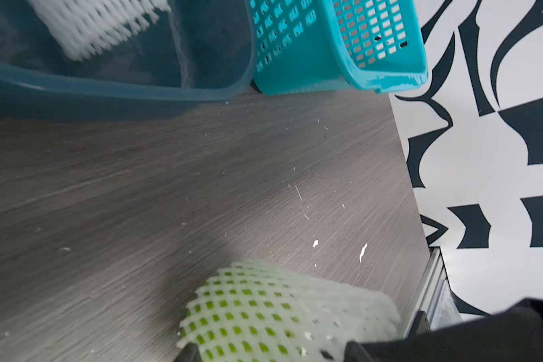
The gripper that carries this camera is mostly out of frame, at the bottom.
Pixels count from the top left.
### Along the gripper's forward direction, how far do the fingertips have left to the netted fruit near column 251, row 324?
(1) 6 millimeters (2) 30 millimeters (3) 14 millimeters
(2) 30 millimeters

